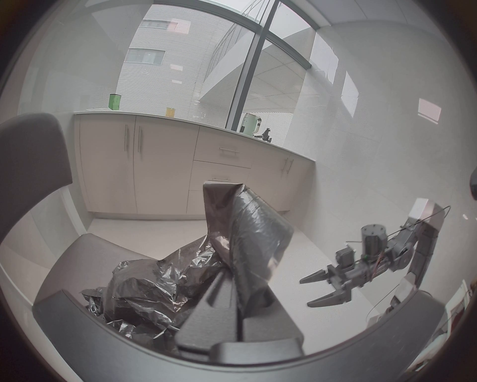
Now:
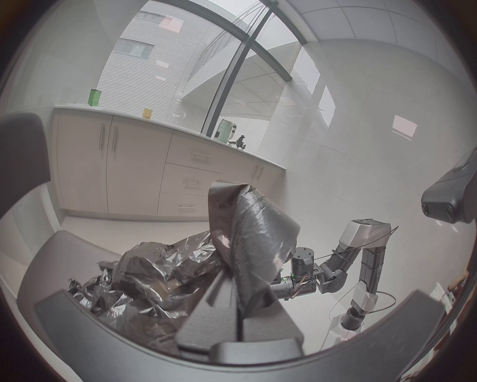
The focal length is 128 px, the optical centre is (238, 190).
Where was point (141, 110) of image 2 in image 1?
[163, 111]
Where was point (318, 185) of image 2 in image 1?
[350, 176]
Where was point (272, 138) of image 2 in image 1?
[297, 130]
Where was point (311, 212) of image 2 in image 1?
[344, 205]
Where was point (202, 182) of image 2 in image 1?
[231, 178]
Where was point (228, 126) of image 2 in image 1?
[253, 120]
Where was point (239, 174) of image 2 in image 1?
[268, 168]
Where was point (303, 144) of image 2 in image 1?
[330, 134]
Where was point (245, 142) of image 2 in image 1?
[271, 135]
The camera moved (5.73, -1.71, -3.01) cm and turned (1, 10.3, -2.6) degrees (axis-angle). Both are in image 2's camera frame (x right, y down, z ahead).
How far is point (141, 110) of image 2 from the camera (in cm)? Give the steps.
Same point in image 1: (163, 111)
Lens distortion: too large to triangulate
Depth by eye ≈ 83.6 cm
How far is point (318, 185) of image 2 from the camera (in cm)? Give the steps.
Same point in image 1: (350, 176)
Lens distortion: too large to triangulate
Depth by eye ≈ 114.1 cm
